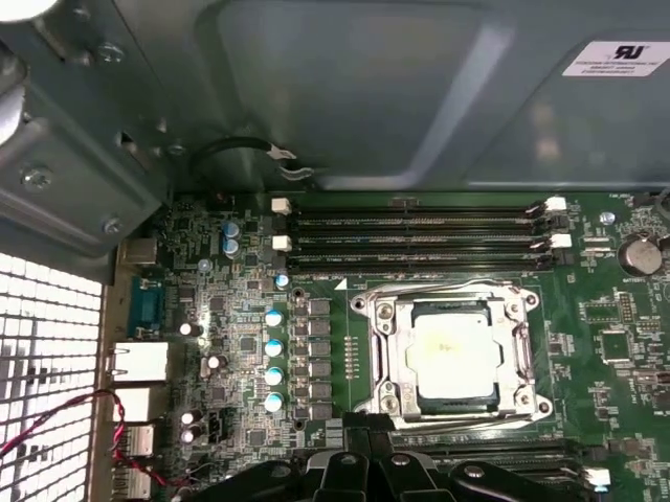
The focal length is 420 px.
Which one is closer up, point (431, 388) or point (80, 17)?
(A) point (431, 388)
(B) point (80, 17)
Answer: B
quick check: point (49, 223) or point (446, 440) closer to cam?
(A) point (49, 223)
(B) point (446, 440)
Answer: A
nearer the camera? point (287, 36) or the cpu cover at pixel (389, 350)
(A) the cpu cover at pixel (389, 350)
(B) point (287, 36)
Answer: B
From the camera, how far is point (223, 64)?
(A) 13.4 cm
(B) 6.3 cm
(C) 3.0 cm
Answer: A
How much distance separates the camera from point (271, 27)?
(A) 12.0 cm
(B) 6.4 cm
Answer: A
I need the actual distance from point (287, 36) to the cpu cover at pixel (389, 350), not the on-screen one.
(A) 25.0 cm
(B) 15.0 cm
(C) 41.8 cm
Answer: B
